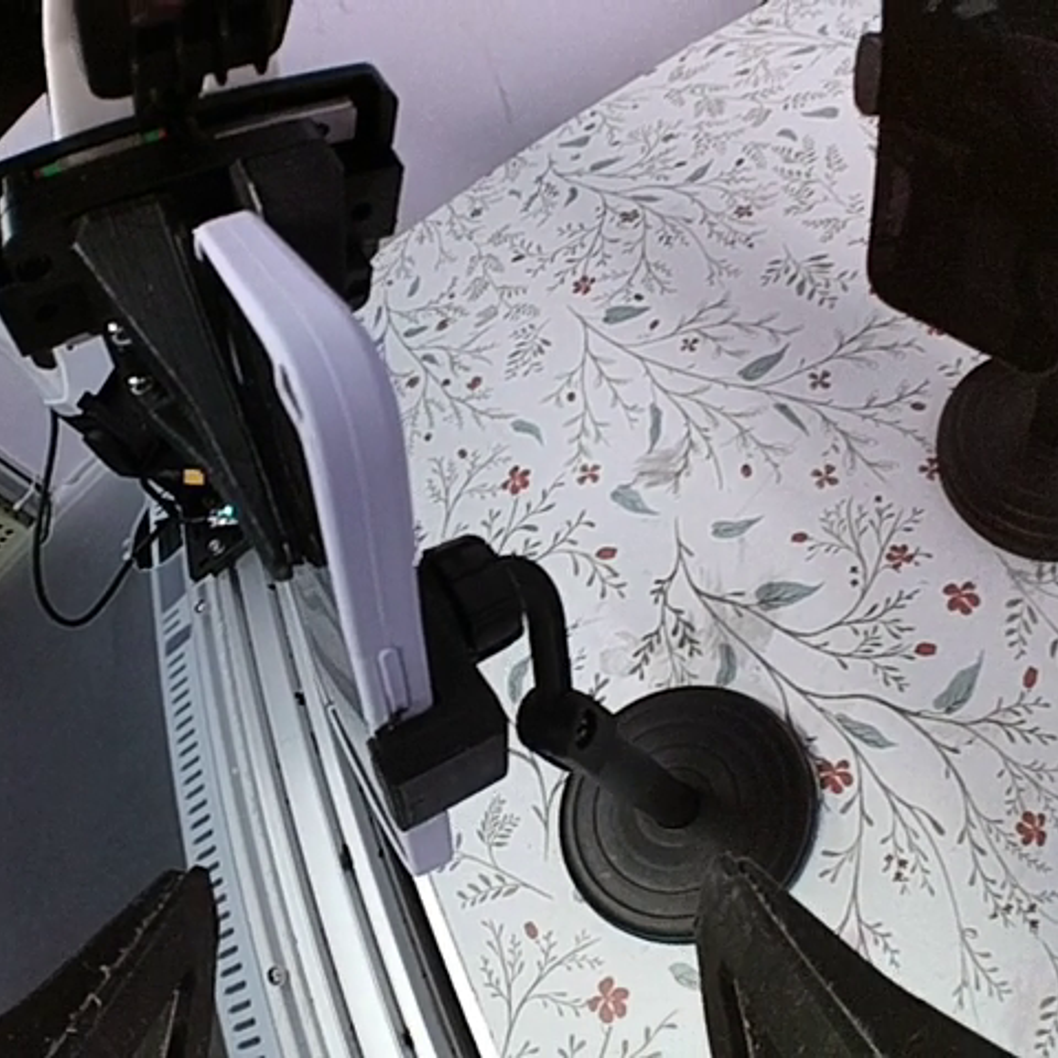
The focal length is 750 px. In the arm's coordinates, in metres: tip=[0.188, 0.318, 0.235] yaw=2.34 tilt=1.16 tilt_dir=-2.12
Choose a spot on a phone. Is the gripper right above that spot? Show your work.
Phone: pixel (1001, 93)
Where the gripper would land: (740, 952)
Offset right in the picture ≈ 0.156 m
Offset up in the picture ≈ 0.148 m
Picture right, in the arm's axes = (cos(yaw), sin(yaw)) = (cos(2.34), sin(2.34)) = (-0.696, 0.718)
Picture up, in the arm's axes = (-sin(yaw), cos(yaw)) = (-0.718, -0.696)
Move = offset right × picture right + offset up × picture up = 0.156 × (-0.696, 0.718) + 0.148 × (-0.718, -0.696) = (-0.215, 0.009) m
Goal = tip + move = (0.188, 0.318) + (-0.215, 0.009) = (-0.027, 0.327) m
Length of the move = √((-0.215)² + 0.009²) = 0.215 m
Lined up (within 0.02 m)? 0.215 ≥ 0.02, so no
